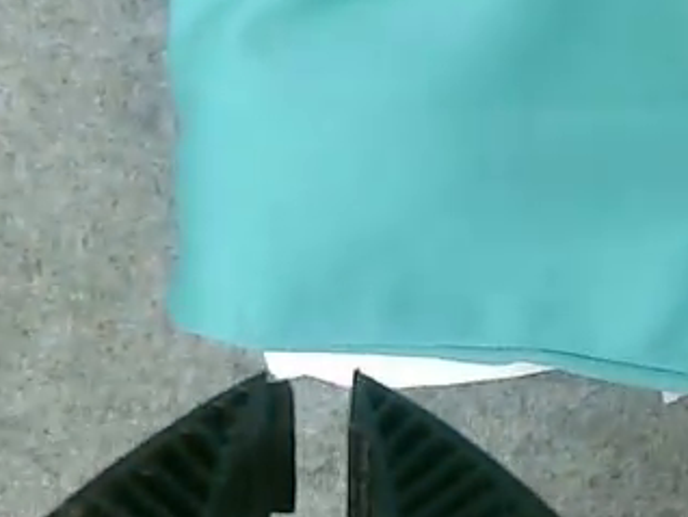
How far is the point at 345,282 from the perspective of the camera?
0.168 metres

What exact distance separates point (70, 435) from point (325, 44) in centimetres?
12.4

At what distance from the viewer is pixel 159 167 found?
21.4 centimetres

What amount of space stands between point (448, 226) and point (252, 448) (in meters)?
0.066

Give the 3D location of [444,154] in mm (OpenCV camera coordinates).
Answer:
(17, -18, 168)

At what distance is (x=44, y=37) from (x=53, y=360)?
7.4 centimetres

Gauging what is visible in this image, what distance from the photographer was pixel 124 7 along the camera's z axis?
202mm

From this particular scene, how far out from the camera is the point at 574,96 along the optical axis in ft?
0.571

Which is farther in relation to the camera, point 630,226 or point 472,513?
point 630,226

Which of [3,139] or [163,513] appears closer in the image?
[163,513]

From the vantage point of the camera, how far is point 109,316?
22.5 centimetres

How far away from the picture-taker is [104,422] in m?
0.235

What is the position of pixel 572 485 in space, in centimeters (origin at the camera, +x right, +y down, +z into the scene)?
(5.6, 5.6, 23.9)

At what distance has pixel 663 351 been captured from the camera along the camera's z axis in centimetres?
18.8

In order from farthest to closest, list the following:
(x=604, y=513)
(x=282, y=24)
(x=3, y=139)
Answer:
(x=604, y=513)
(x=3, y=139)
(x=282, y=24)

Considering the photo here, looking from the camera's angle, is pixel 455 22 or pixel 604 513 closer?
pixel 455 22

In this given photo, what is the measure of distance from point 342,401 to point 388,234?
0.074 metres

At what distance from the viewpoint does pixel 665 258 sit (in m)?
0.184

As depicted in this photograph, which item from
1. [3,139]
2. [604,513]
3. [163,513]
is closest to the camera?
[163,513]

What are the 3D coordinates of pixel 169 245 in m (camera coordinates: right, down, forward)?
(-0.039, -0.003, 0.220)

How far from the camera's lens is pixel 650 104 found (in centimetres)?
17.9

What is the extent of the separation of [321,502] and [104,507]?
14.1 centimetres

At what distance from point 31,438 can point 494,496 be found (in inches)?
6.21
